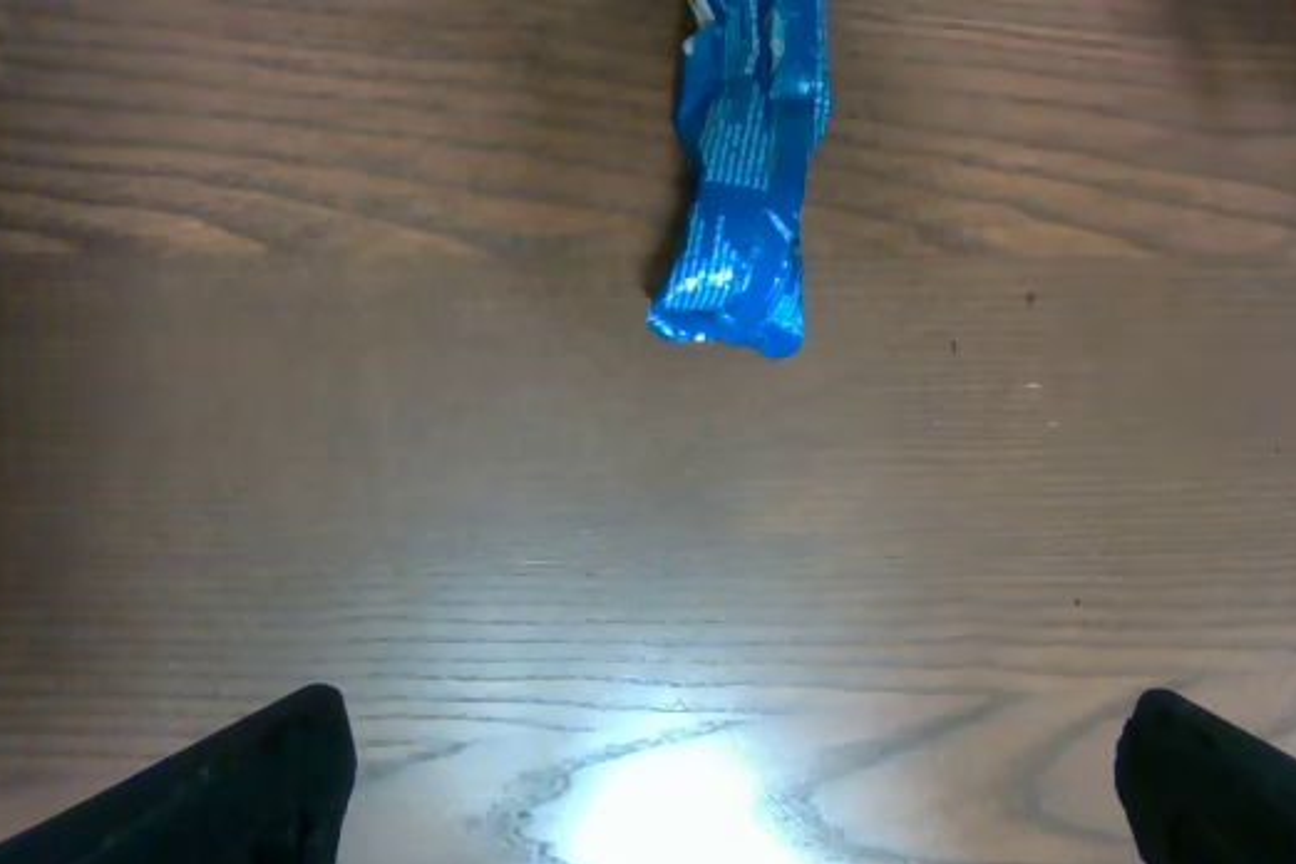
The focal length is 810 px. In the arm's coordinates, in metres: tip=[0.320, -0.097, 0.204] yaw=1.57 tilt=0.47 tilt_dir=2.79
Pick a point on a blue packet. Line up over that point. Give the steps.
Blue packet: at (756, 65)
Going straight down, the gripper lands at: (633, 527)
Gap right in the picture: about 0.040 m
Gap up in the picture: about 0.164 m
Picture right, in the arm's axes = (cos(yaw), sin(yaw)) = (cos(1.57), sin(1.57)) = (0.001, 1.000)
Picture up, in the arm's axes = (-sin(yaw), cos(yaw)) = (-1.000, 0.001)
Move = gap right * picture right + gap up * picture up = 0.040 * (0.001, 1.000) + 0.164 * (-1.000, 0.001) = (-0.164, 0.040) m
Target = tip + move = (0.320, -0.097) + (-0.164, 0.040) = (0.156, -0.057) m
Distance to move = sqrt((-0.164)^2 + 0.040^2) = 0.169 m
Lined up before moving (within 0.02 m)? 0.169 >= 0.02, so no
